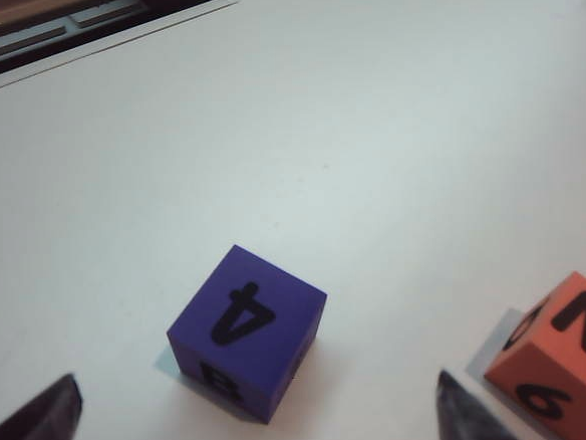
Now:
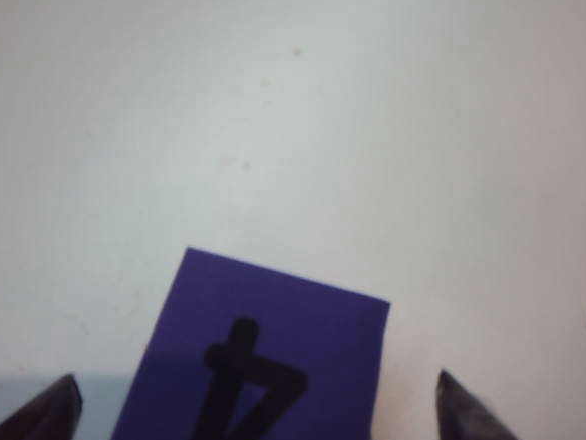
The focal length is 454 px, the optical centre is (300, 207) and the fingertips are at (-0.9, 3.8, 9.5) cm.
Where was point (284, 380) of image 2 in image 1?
[264, 313]
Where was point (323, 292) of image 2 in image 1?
[294, 280]
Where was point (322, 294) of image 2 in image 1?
[293, 281]
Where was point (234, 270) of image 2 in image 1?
[253, 260]
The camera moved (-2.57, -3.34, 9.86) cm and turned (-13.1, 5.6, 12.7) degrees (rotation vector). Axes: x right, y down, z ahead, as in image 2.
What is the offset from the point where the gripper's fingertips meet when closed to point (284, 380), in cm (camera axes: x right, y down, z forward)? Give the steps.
Same point in image 1: (264, 313)
Lens distortion: small
With the camera's turn undone = (264, 313) rotated by (13.1, -5.6, -12.7) degrees = (233, 219)
Shift in y = 219 − 380 = -161 px
Pixels from centre = 219 − 207 = 12 px
Depth = (focal length × move down − pixels from centre × move ahead) ÷ shift = (454 × (-3.34) − 12 × 9.86) ÷ (-161) = (-1516.36 − 118.32) ÷ (-161) = -1634.68 ÷ (-161) = 10.2 cm
Right of the camera = (x − centre x) × depth ÷ focal length = (284 − 300) × 10.2 ÷ 454 = -0.4 cm
Down from the camera = (y − centre y) × depth ÷ focal length = (380 − 207) × 10.2 ÷ 454 = 3.9 cm
From the fingertips = (right, down, depth) − fingertips = (-0.4, 3.9, 10.2) − (-0.9, 3.8, 9.5) = (0.5, 0.1, 0.7) cm
Between the fingers? maybe
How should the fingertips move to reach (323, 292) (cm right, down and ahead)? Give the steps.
Same point in image 1: (294, 280)
Lens distortion: small
With the camera's turn undone = (294, 280) rotated by (13.1, -5.6, -12.7) degrees = (255, 181)
Shift in y = 181 − 292 = -111 px
Pixels from centre = 181 − 207 = -26 px
Depth = (focal length × move down − pixels from centre × move ahead) ÷ shift = (454 × (-3.34) − (-26) × 9.86) ÷ (-111) = (-1516.36 − (-256.36)) ÷ (-111) = -1260 ÷ (-111) = 11.4 cm
Right of the camera = (x − centre x) × depth ÷ focal length = (323 − 300) × 11.4 ÷ 454 = 0.6 cm
Down from the camera = (y − centre y) × depth ÷ focal length = (292 − 207) × 11.4 ÷ 454 = 2.1 cm
From the fingertips = (right, down, depth) − fingertips = (0.6, 2.1, 11.4) − (-0.9, 3.8, 9.5) = (1.5, -1.7, 1.9) cm
Between the fingers? no
